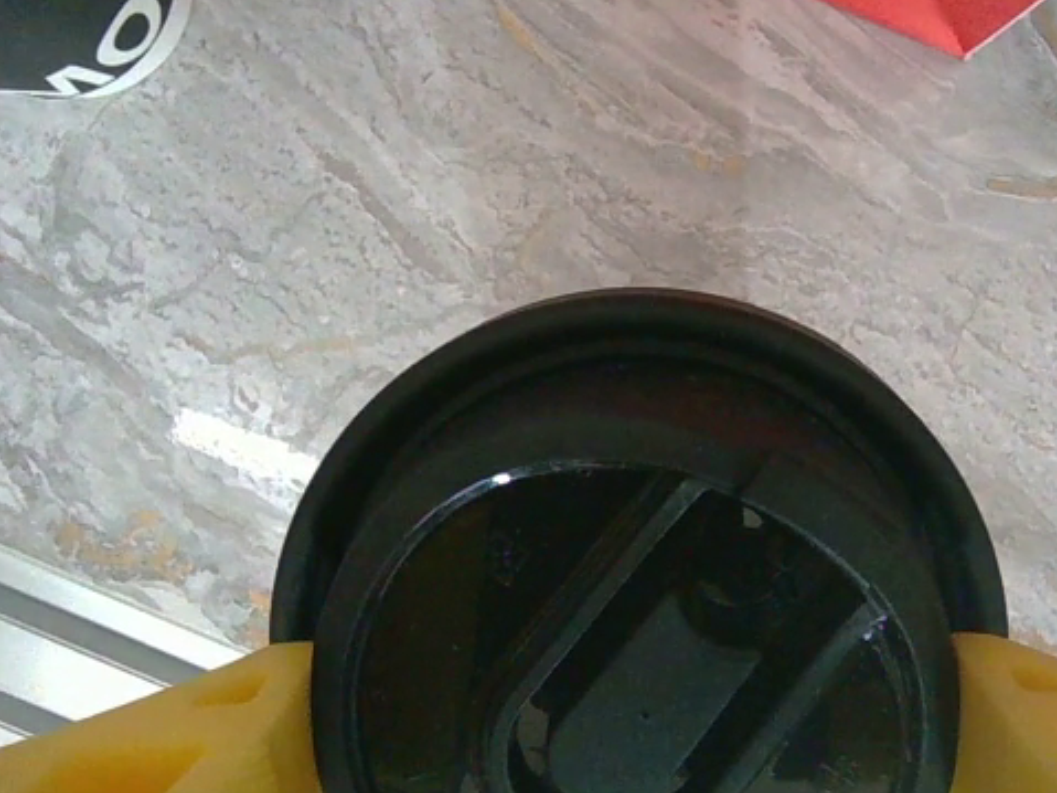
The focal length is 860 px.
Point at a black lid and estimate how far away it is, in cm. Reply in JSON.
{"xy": [634, 573], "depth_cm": 8.7}
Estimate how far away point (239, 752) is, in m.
0.072
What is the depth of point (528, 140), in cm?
21.9
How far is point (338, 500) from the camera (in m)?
0.102
